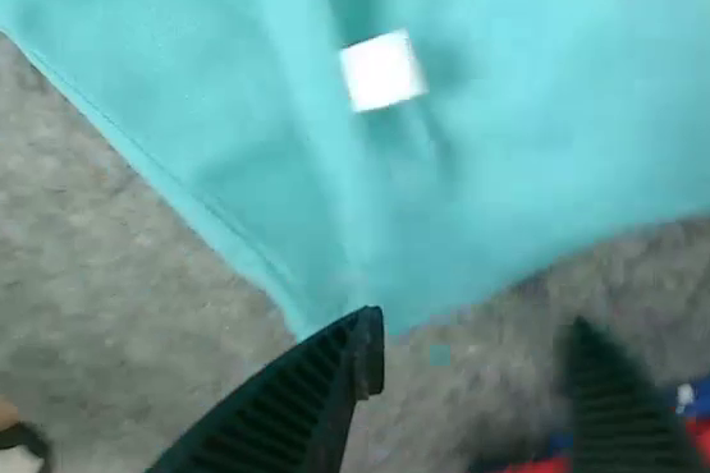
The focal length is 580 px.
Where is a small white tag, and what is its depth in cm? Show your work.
Position in the image: (381, 72)
Endpoints: (347, 83), (416, 59)
Size in the image = √((416 − 347)² + (83 − 59)²) = 73 px
True size ≈ 2.1 cm
Distance from the camera = focal length × true size / size in the image = 580 × 2.1 / 73 = 16.7 cm
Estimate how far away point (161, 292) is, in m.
0.190
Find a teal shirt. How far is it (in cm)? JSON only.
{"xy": [424, 160], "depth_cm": 18.2}
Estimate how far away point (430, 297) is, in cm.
20.3
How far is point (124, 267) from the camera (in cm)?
18.5
